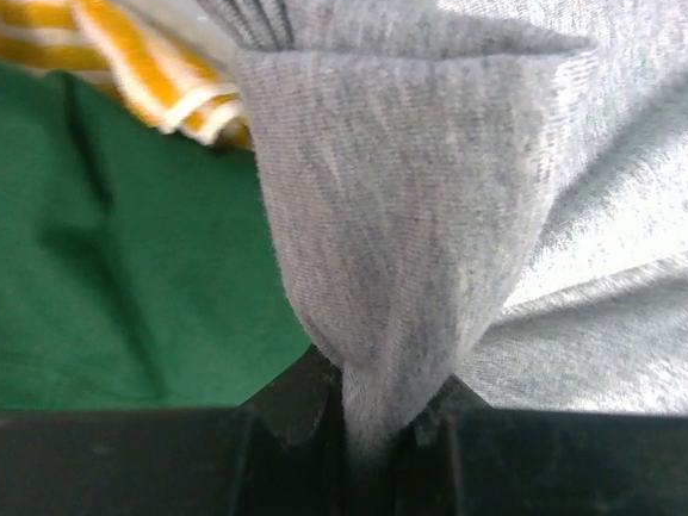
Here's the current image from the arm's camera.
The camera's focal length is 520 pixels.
Q: what is distance of pixel <346, 246> to the camera
Round it.
A: Roughly 8 centimetres.
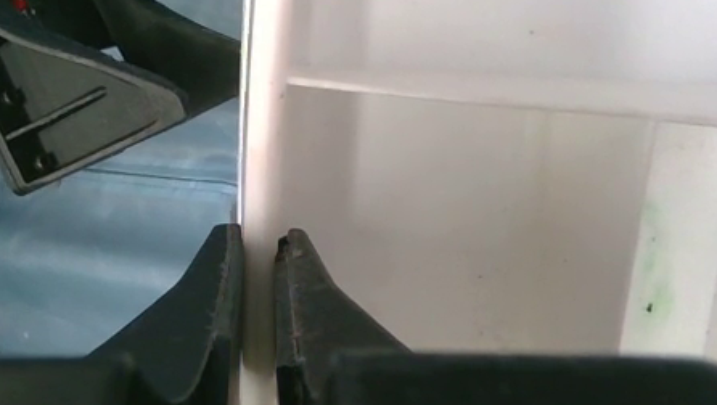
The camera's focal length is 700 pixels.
Q: what is distance of pixel <491, 240> to the camera
Round it.
A: Roughly 21 centimetres.
